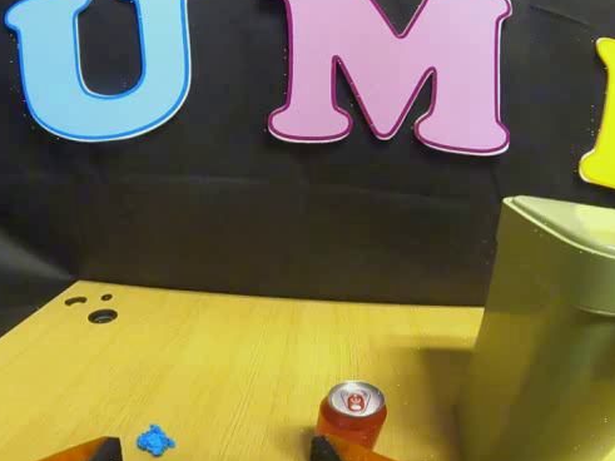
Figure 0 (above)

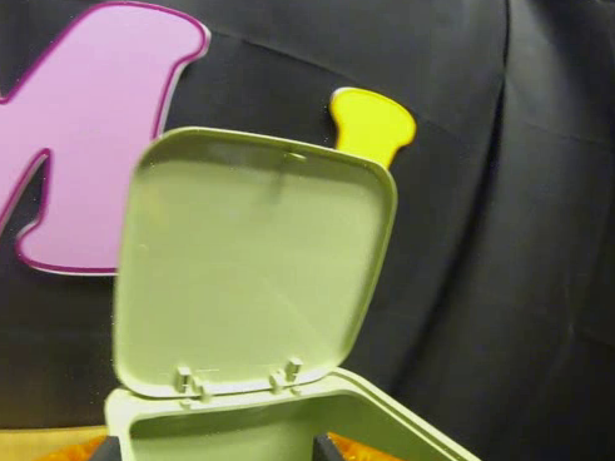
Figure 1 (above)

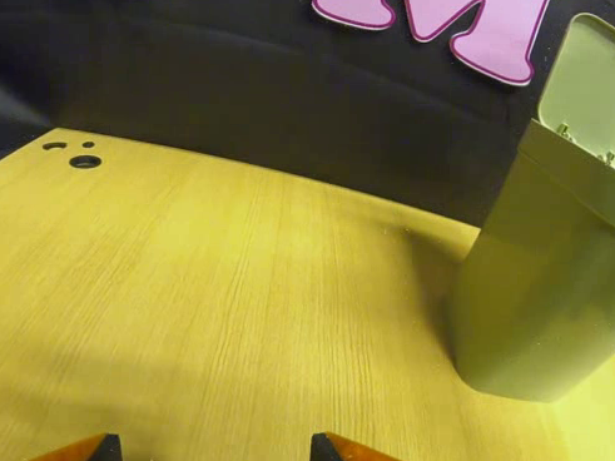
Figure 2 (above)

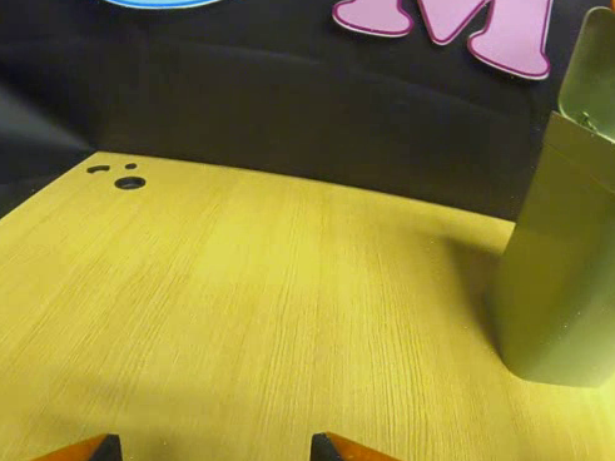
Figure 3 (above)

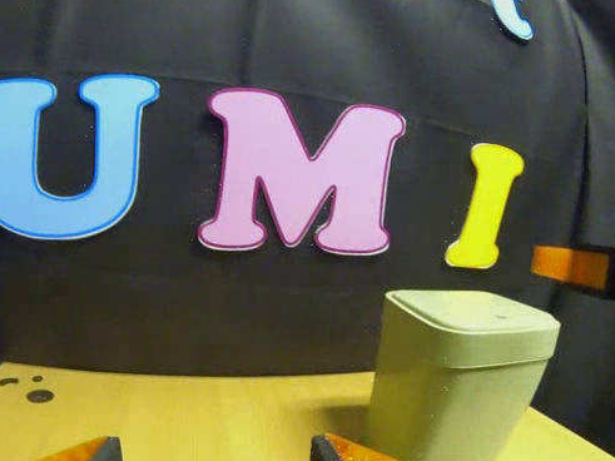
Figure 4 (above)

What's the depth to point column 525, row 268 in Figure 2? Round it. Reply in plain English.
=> About 14 in.
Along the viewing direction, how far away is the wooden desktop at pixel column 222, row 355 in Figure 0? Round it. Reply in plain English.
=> 21 in or so.
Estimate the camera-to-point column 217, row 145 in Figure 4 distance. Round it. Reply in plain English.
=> Estimated at 25 in.
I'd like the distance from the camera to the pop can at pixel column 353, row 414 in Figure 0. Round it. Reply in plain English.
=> It's 12 in away.
